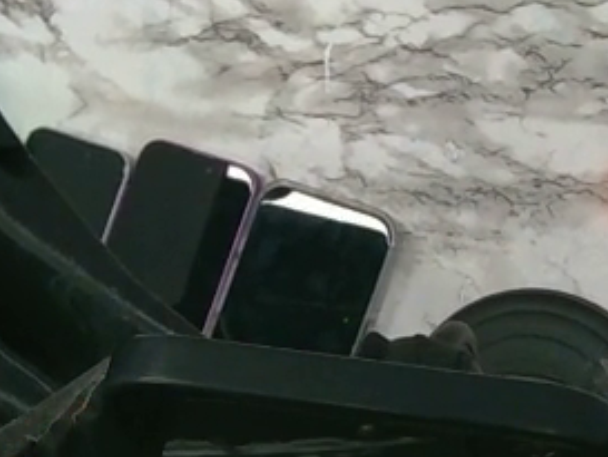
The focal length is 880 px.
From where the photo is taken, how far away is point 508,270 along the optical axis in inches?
14.93

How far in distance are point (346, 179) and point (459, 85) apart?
6.9cm

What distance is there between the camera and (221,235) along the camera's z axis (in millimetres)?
427

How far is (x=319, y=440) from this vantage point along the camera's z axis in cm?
11.6

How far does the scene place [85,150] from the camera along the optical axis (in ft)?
1.539

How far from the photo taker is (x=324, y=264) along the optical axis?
0.404m

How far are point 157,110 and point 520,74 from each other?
190mm

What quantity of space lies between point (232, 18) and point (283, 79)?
0.154 feet

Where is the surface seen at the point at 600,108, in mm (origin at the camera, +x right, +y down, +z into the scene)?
(132, -54, 378)

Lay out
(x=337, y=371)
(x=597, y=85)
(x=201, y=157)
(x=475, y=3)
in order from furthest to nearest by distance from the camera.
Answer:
(x=201, y=157), (x=475, y=3), (x=597, y=85), (x=337, y=371)

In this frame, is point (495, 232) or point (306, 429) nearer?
point (306, 429)

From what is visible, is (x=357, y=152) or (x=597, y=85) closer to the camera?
(x=597, y=85)

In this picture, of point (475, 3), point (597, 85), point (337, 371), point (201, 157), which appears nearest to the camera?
point (337, 371)

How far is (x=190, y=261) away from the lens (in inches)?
16.98

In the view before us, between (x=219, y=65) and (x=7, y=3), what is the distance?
0.490ft

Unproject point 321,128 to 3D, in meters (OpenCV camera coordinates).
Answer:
(0.010, -0.049, 0.430)

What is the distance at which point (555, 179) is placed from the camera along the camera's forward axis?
1.244ft

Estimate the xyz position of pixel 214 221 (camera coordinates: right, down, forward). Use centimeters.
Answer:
(-4.2, -0.3, 43.1)

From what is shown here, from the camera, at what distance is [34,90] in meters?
0.505

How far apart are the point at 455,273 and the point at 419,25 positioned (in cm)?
12.2

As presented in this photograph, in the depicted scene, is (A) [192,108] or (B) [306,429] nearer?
(B) [306,429]

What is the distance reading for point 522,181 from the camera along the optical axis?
38.5 cm
